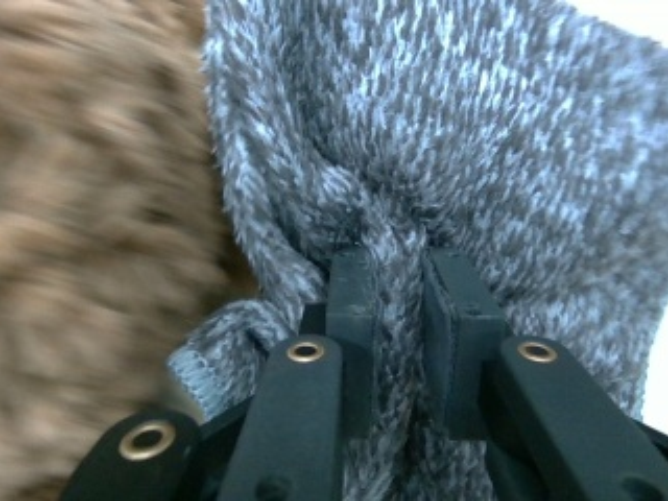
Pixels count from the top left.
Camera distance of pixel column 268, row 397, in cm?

around 6.4 cm

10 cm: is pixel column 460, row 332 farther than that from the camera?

no

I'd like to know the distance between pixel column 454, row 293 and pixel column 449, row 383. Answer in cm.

around 1.7 cm

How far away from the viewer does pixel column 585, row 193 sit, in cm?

around 13.4 cm

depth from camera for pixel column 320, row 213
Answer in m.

around 0.109 m

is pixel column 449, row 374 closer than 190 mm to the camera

yes

